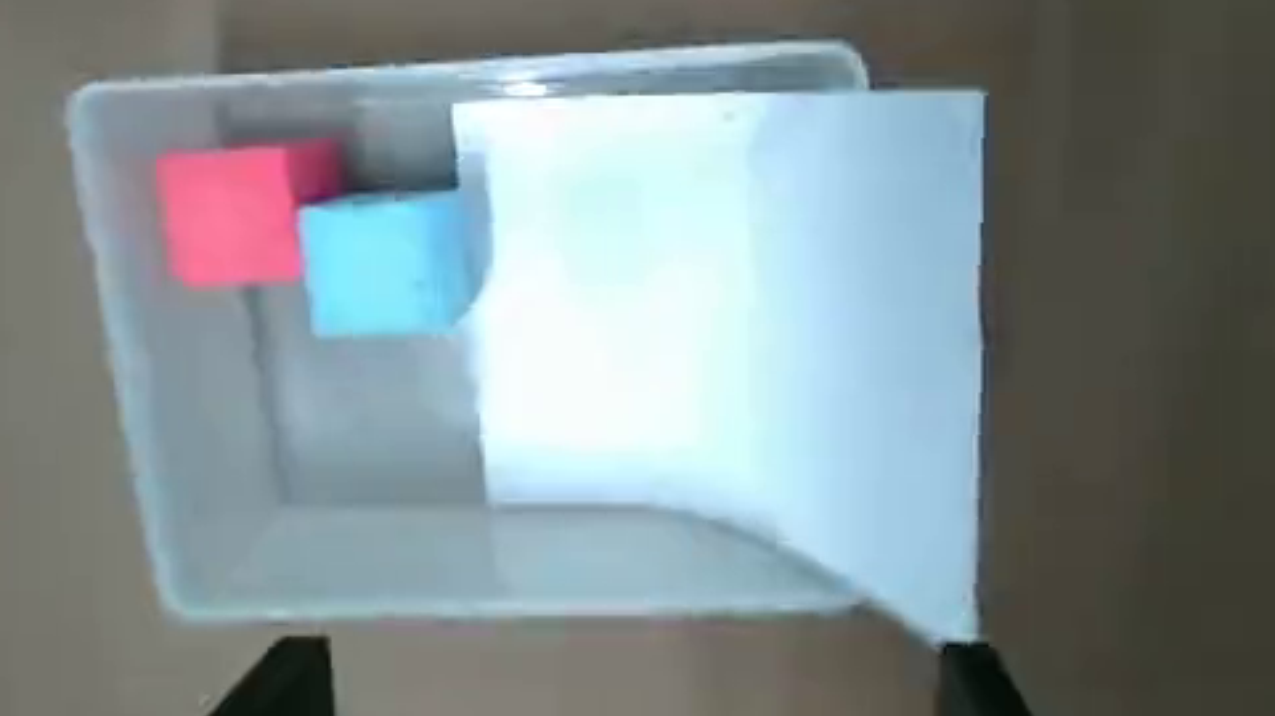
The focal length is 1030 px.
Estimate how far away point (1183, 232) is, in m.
0.493
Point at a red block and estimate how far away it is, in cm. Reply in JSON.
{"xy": [245, 208], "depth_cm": 45.4}
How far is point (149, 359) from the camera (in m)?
0.453
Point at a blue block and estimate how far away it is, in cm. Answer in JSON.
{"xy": [390, 258], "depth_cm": 45.7}
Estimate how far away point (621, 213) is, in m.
0.504
